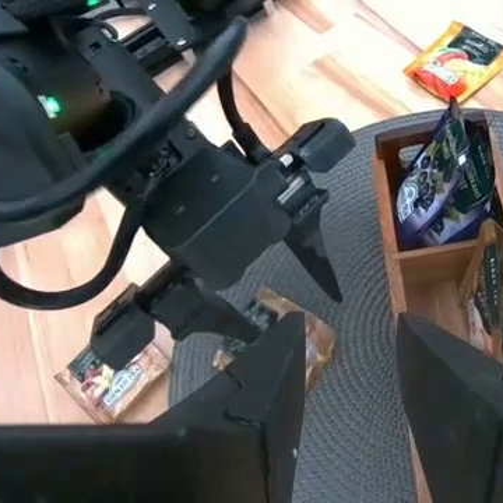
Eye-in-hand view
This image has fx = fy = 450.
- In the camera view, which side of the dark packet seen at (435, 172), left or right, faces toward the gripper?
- left
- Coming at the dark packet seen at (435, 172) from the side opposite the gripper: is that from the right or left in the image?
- right
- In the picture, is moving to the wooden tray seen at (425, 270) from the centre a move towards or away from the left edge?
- away from
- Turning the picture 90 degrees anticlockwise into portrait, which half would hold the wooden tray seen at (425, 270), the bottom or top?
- top
